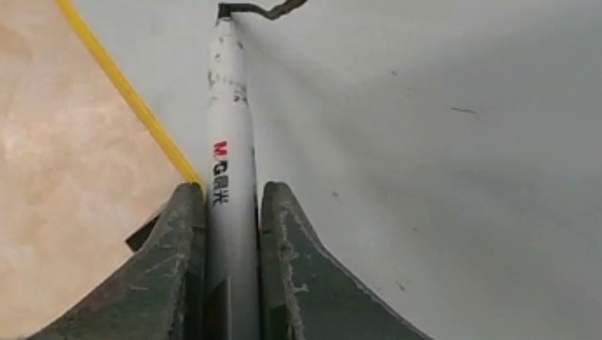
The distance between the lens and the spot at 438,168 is 16.4 cm.
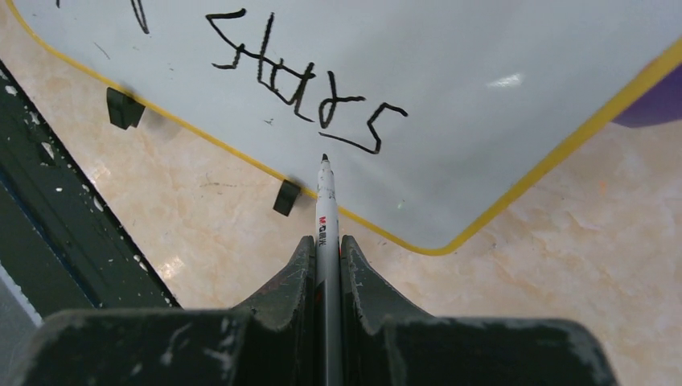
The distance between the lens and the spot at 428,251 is 23.4 cm.
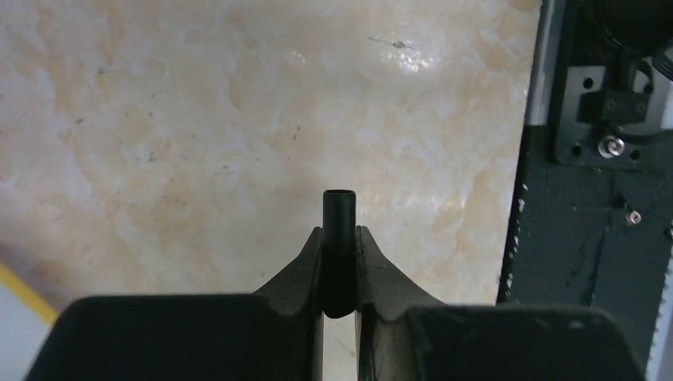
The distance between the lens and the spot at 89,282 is 19.8 cm.
